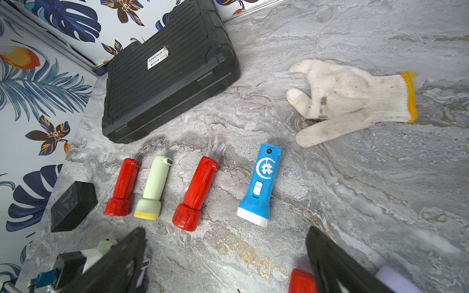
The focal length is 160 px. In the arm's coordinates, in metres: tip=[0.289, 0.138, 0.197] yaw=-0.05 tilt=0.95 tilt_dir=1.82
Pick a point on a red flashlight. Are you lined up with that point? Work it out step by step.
Red flashlight: at (186, 219)
Spot straight below the gripper: (274, 228)
Offset right in the picture ≈ -0.140 m
Offset up in the picture ≈ 0.012 m
Picture right, in the arm's axes = (cos(yaw), sin(yaw)) = (cos(-0.05), sin(-0.05)) = (0.999, -0.050)
Picture up, in the arm's axes = (-sin(yaw), cos(yaw)) = (0.050, 0.999)
Move = offset right × picture right + offset up × picture up = -0.140 × (0.999, -0.050) + 0.012 × (0.050, 0.999) = (-0.139, 0.019) m
New position = tip + move = (0.289, 0.138) + (-0.139, 0.019) = (0.150, 0.157) m
Distance to move = √((-0.139)² + 0.019²) = 0.140 m
Lined up (within 0.02 m)? 0.140 ≥ 0.02, so no
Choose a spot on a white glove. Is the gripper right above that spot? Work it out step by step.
White glove: at (354, 99)
Spot straight below the gripper: (274, 228)
Offset right in the picture ≈ 0.142 m
Offset up in the picture ≈ 0.170 m
Picture right, in the arm's axes = (cos(yaw), sin(yaw)) = (cos(-0.05), sin(-0.05)) = (0.999, -0.050)
Picture up, in the arm's axes = (-sin(yaw), cos(yaw)) = (0.050, 0.999)
Move = offset right × picture right + offset up × picture up = 0.142 × (0.999, -0.050) + 0.170 × (0.050, 0.999) = (0.150, 0.163) m
New position = tip + move = (0.289, 0.138) + (0.150, 0.163) = (0.439, 0.301) m
Distance to move = √(0.150² + 0.163²) = 0.222 m
Lined up (within 0.02 m)? 0.222 ≥ 0.02, so no
